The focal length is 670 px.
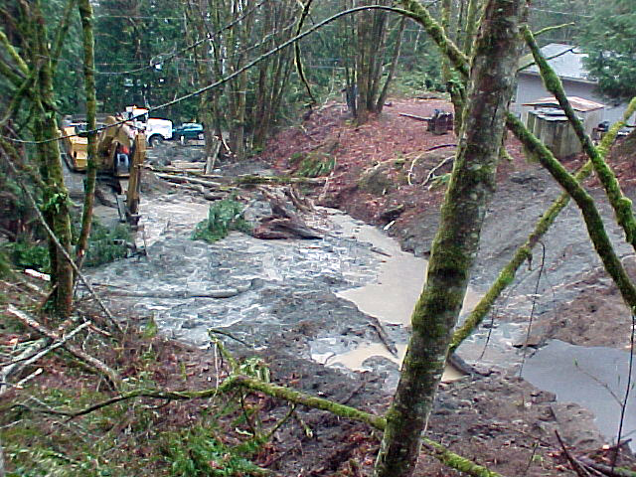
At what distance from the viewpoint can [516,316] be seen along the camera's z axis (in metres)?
10.6

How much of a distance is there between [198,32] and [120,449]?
21597 millimetres

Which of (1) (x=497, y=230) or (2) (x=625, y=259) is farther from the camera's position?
(1) (x=497, y=230)

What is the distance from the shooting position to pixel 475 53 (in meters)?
2.39

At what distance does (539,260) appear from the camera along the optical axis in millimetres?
12570

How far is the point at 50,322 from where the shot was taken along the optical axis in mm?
7191

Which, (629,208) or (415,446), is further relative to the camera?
(629,208)

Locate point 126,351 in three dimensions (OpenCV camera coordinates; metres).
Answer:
(-2.07, 1.22, 7.21)

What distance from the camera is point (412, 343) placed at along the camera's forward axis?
261cm

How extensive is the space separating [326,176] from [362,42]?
5.19m

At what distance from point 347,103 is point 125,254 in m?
14.4

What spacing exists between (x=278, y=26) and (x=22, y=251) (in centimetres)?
1546

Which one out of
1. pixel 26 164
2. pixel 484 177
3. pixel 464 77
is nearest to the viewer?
pixel 484 177

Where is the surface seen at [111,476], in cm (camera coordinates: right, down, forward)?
(-131, 151, 423)

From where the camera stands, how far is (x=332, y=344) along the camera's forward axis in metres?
9.52

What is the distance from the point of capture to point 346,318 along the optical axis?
404 inches

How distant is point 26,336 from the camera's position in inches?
249

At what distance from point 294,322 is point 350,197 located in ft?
30.4

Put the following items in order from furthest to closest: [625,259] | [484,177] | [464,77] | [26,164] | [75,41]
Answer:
[75,41] → [625,259] → [26,164] → [464,77] → [484,177]

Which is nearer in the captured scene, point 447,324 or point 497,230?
point 447,324

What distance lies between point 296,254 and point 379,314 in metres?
3.44

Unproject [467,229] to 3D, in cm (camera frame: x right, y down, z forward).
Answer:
(55, -3, 245)

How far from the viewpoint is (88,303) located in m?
8.15
